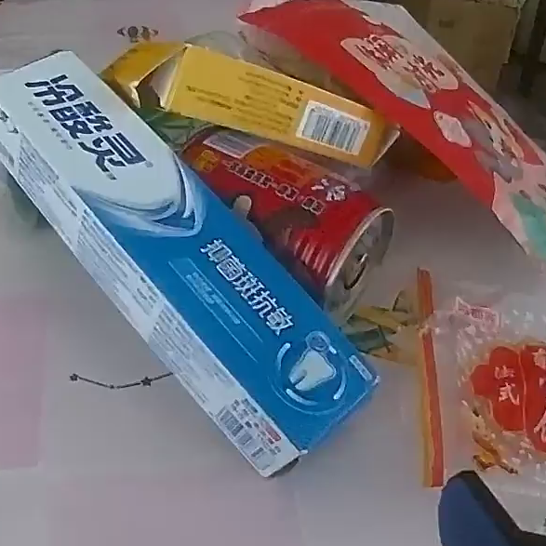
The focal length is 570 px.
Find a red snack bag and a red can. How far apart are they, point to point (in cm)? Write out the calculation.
Red snack bag: at (444, 114), depth ≈ 27.4 cm
Red can: at (304, 207), depth ≈ 22.3 cm
Offset across the image ≈ 10.9 cm
Depth offset = 27.4 − 22.3 = 5.1 cm
Total distance = √(offset across the image² + depth offset²) = √(10.9² + 5.1²) = 12.0 cm
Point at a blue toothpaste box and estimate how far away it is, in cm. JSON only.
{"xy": [174, 254], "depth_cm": 20.5}
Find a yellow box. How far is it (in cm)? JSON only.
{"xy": [267, 100], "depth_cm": 24.1}
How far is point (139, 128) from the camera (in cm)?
22.7
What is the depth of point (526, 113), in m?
1.36
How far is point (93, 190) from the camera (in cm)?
20.9
